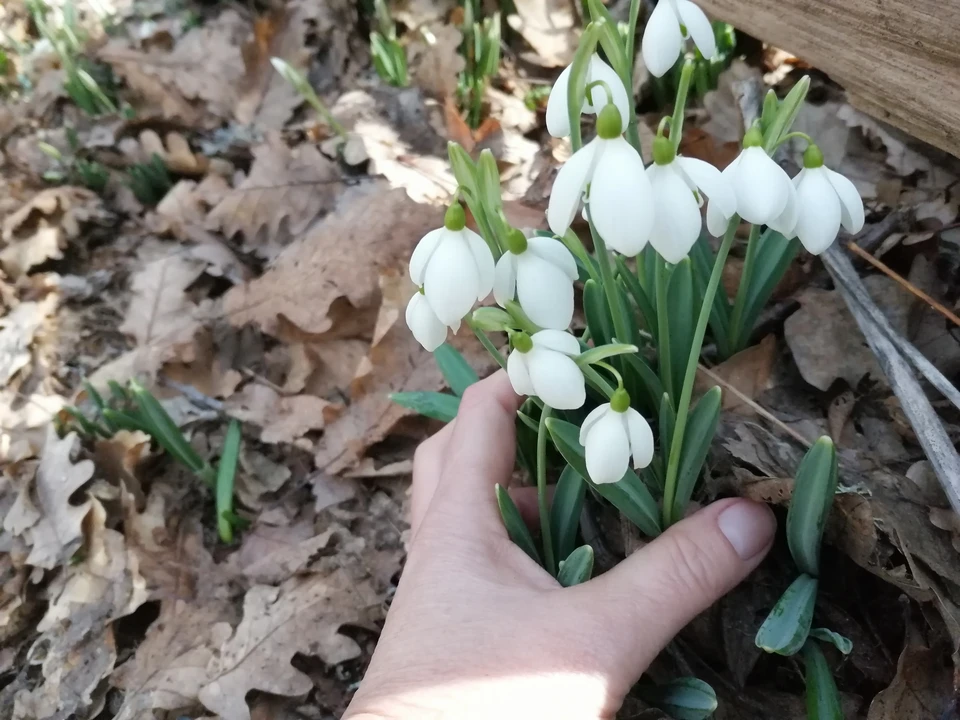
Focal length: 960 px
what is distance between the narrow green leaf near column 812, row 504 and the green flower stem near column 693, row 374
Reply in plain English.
Going straight from the narrow green leaf near column 812, row 504 to the green flower stem near column 693, row 374 covers 41 millimeters.
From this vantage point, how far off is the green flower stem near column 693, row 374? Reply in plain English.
Seen from the camera, the green flower stem near column 693, row 374 lies at a depth of 194 millimeters.
